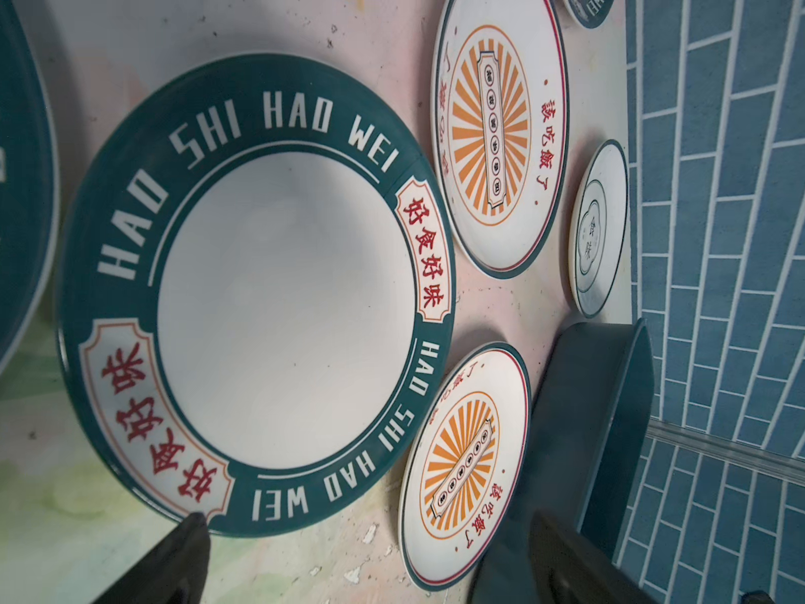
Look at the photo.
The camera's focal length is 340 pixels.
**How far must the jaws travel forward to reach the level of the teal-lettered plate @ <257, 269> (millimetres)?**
75 mm.

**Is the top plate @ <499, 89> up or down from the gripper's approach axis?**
Up.

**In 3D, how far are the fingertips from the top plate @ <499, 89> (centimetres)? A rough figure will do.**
27 cm.

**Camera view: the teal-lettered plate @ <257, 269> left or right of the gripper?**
Left.

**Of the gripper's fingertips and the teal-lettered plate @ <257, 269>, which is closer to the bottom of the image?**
The gripper's fingertips.

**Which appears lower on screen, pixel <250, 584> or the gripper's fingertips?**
Pixel <250, 584>.

